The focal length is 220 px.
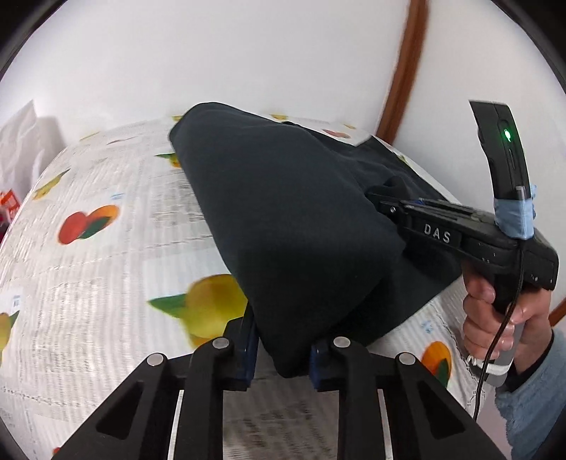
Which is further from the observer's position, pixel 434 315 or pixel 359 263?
pixel 434 315

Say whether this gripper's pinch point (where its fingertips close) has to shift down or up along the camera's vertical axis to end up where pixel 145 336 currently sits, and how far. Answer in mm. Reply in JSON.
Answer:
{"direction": "down", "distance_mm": 21}

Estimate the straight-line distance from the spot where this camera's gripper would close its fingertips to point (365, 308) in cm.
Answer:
6.1

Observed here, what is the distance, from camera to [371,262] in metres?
0.10

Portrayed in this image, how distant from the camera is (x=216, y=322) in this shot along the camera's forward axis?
4.88 inches

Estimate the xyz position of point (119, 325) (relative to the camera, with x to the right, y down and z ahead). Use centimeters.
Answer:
(-10.4, 5.1, 10.6)

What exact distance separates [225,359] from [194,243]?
115 mm

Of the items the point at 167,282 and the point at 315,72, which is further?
the point at 315,72

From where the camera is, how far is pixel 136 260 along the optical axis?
0.14 m

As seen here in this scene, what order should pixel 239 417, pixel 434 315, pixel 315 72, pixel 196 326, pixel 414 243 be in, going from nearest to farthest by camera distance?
pixel 239 417 < pixel 196 326 < pixel 434 315 < pixel 414 243 < pixel 315 72

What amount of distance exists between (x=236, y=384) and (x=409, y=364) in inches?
2.50

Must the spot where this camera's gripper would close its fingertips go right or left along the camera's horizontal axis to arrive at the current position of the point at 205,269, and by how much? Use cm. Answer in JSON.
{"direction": "left", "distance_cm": 5.4}

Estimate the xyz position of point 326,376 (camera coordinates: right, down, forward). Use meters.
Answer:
(0.016, 0.046, 0.067)

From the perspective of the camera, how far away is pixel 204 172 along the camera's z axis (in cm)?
14.9

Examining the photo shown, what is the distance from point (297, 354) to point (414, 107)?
816 millimetres

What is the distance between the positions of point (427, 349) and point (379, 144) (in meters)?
0.37

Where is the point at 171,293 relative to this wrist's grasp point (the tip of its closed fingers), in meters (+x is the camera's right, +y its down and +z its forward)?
(-0.073, -0.003, 0.001)

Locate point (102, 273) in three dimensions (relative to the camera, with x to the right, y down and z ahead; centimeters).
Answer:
(-13.9, 2.2, 12.7)

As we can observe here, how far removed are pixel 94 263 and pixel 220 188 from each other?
4.94 inches

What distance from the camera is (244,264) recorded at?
10.4 centimetres

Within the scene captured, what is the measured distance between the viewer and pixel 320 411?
0.10 meters

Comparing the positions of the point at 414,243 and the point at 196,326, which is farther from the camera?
the point at 414,243

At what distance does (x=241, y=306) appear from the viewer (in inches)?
5.28

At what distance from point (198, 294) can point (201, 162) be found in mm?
100

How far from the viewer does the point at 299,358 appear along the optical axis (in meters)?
0.09

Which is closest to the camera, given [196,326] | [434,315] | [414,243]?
[196,326]

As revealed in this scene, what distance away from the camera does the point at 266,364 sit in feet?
0.36
